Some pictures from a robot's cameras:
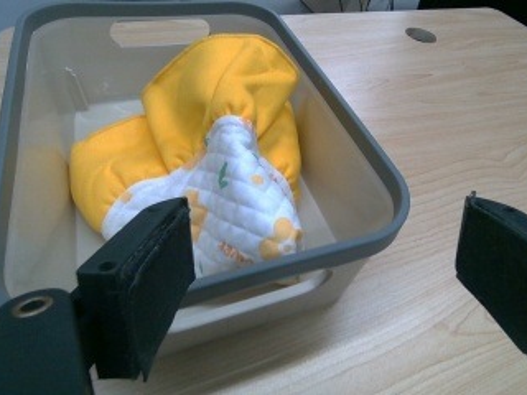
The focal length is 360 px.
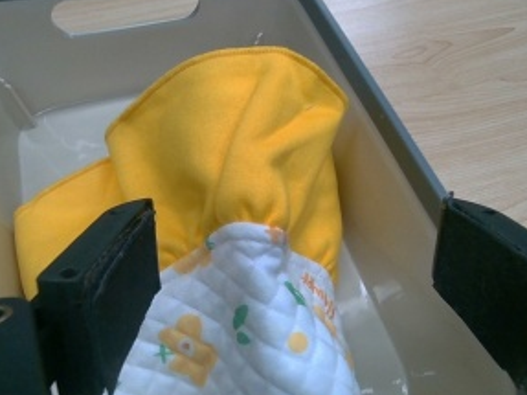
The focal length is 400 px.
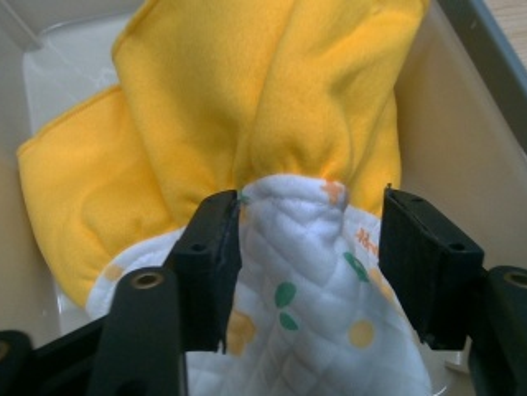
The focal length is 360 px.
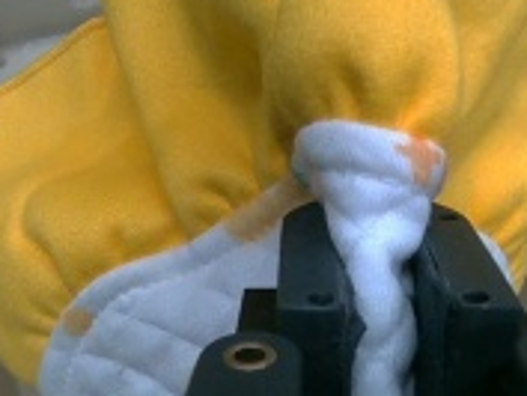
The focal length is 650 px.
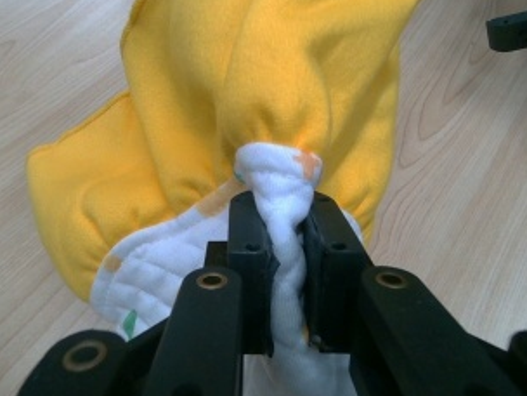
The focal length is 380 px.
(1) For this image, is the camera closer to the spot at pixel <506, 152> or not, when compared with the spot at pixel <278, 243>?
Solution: No
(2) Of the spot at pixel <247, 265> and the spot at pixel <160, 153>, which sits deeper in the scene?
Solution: It would be the spot at pixel <160, 153>.
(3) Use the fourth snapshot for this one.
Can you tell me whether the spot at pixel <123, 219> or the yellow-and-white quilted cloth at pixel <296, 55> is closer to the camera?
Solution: The yellow-and-white quilted cloth at pixel <296, 55> is closer.
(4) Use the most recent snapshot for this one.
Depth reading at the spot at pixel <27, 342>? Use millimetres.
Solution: It's 185mm away.
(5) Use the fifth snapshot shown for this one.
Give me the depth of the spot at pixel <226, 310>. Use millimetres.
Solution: About 63mm.
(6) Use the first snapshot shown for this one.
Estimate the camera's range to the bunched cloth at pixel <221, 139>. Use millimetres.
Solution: It's 205mm away.
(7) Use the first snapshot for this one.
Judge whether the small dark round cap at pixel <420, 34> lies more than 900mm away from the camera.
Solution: No
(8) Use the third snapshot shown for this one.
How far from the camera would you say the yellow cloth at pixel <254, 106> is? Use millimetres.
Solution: 97mm from the camera.
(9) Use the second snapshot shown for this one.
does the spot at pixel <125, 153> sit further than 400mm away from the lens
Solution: No
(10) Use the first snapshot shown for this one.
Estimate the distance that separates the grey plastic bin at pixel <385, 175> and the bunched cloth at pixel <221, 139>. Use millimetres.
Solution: I get 95mm.
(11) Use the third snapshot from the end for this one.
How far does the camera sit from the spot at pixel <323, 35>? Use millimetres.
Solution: The camera is 95mm from the spot at pixel <323, 35>.
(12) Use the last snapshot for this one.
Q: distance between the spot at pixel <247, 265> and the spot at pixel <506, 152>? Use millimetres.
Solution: Looks like 260mm.
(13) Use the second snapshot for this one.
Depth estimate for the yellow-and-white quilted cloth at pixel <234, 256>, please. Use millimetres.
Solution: 142mm, roughly.
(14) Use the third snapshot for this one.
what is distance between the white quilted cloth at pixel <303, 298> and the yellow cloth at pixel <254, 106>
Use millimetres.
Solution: I'd say 52mm.
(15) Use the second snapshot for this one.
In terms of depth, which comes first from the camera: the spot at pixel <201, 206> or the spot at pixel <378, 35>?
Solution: The spot at pixel <201, 206>.
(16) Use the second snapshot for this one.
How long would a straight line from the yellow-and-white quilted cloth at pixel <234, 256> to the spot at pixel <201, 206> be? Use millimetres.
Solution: Roughly 29mm.
